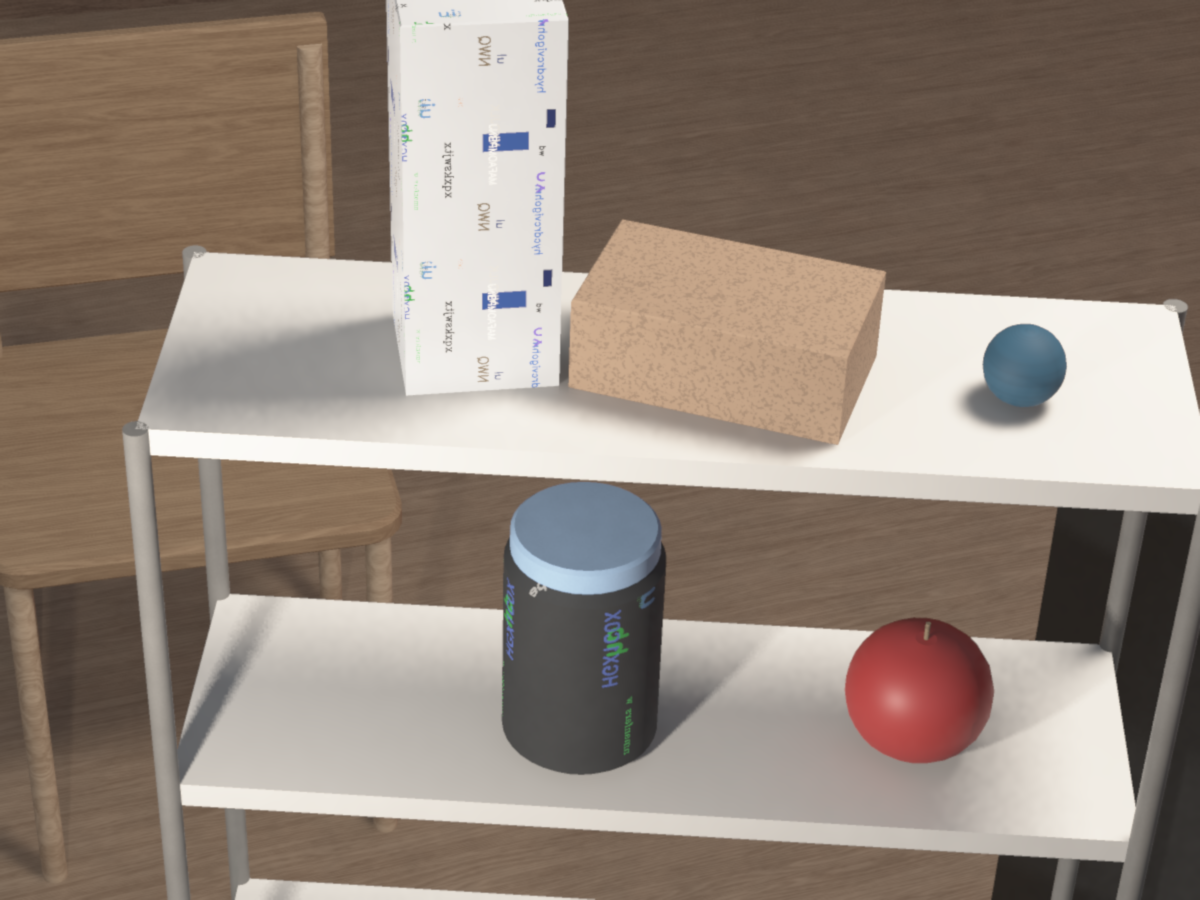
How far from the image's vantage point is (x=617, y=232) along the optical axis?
1282 mm

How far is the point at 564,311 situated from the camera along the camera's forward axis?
51.81 inches

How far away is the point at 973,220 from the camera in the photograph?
419.9 centimetres

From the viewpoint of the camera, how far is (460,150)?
46.36 inches

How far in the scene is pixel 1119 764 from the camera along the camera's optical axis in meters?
1.40

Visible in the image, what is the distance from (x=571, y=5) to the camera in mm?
4753

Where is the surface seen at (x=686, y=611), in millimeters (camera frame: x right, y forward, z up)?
(112, 3403, -208)

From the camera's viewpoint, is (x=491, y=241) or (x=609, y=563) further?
(x=609, y=563)

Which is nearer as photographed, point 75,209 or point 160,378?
point 160,378

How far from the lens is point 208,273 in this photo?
1334 mm

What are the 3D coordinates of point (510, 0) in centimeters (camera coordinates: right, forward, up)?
(-3.9, 115.9, 19.8)

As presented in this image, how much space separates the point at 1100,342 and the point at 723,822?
0.31 meters

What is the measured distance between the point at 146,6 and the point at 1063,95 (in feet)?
5.32

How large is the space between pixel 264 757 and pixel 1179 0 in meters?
3.81

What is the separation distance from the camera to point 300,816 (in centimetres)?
308.3

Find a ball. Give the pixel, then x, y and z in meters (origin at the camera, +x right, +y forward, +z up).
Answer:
[1024, 365], at (0.199, 1.235, 0.040)

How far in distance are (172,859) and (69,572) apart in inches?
54.33

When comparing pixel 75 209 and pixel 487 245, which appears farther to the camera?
pixel 75 209
